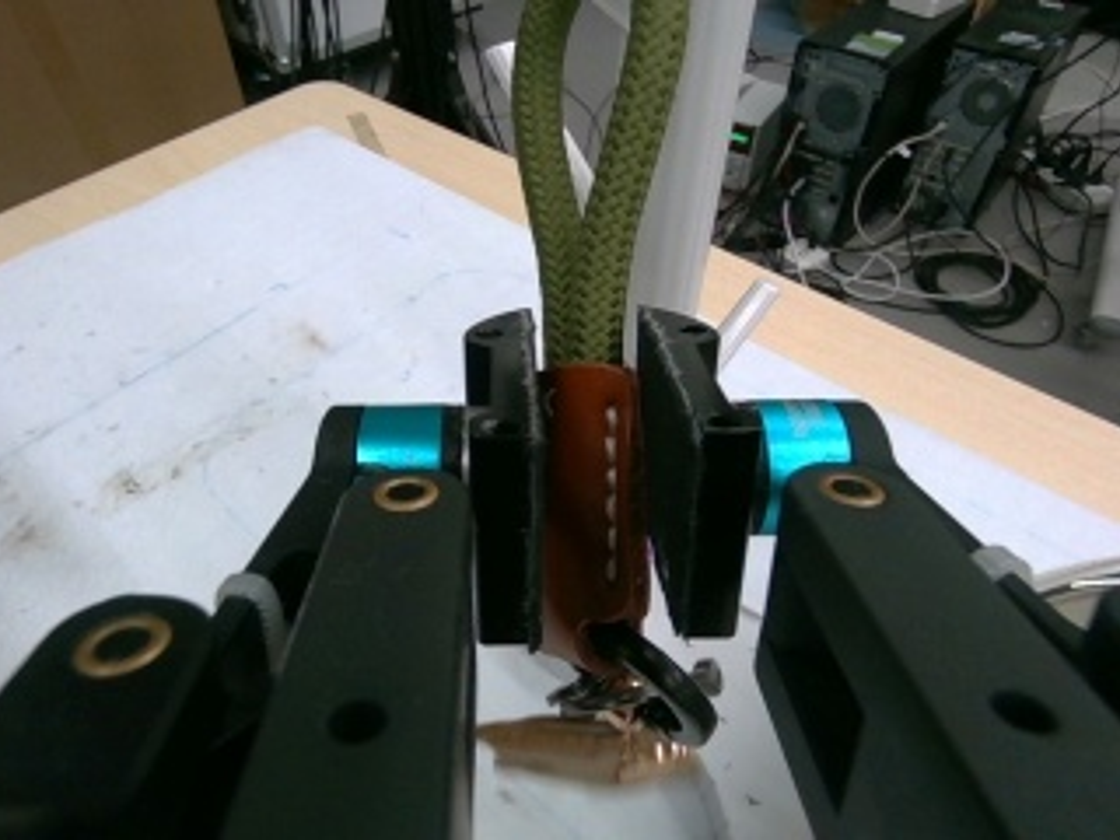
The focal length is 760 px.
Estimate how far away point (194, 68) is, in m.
1.636
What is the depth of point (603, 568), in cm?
10.4
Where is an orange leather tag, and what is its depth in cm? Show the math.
Pixel: (593, 568)
Opposite edges: (595, 365), (595, 673)
Size in pixels = 673 - 365 = 308 px
Physical size ≈ 4.1 cm
Distance = focal length * physical size / size in pixels = 760 * 4.1 / 308 = 10.1 cm
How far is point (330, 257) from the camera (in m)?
0.390
